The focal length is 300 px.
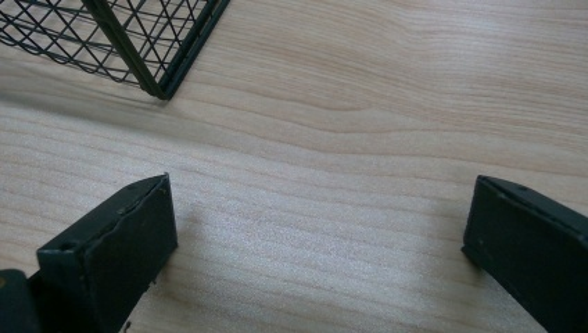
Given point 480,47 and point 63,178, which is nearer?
point 63,178

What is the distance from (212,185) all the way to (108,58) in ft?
0.25

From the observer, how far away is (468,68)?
125 mm

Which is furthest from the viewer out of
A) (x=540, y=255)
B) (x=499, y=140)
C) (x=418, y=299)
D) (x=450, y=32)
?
(x=450, y=32)

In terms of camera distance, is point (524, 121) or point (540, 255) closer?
point (540, 255)

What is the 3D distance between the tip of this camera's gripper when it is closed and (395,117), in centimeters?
3.9

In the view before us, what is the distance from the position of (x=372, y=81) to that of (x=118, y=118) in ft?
0.33

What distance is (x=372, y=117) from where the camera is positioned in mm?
115

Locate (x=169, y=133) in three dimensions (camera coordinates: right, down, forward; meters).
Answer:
(-0.046, -0.012, 0.112)

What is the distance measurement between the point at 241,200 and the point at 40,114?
88mm

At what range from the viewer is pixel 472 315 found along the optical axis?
3.40 inches

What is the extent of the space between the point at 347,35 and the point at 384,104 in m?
0.04

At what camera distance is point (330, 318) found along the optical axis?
0.09 m

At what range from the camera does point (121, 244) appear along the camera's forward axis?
0.195 ft

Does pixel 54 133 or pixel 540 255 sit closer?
pixel 540 255

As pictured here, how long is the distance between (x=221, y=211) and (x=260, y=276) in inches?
0.96

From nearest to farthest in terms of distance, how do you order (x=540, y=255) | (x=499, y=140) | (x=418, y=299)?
(x=540, y=255), (x=418, y=299), (x=499, y=140)

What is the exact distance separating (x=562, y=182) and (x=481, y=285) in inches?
1.95

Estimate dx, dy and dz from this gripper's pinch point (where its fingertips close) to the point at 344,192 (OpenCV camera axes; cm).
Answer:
(0.8, 0.2, -1.0)

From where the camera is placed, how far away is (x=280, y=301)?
0.09m

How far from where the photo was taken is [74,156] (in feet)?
0.35

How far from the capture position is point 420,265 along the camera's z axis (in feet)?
0.30

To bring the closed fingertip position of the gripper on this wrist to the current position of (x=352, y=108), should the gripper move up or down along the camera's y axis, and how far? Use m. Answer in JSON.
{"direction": "up", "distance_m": 0.029}

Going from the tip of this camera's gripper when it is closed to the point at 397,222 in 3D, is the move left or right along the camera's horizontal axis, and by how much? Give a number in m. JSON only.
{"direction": "right", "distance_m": 0.025}

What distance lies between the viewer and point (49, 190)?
103 millimetres

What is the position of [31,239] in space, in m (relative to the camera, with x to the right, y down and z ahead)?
(-0.084, 0.023, 0.096)

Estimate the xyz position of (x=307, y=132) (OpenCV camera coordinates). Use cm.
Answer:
(0.5, -1.2, 11.2)
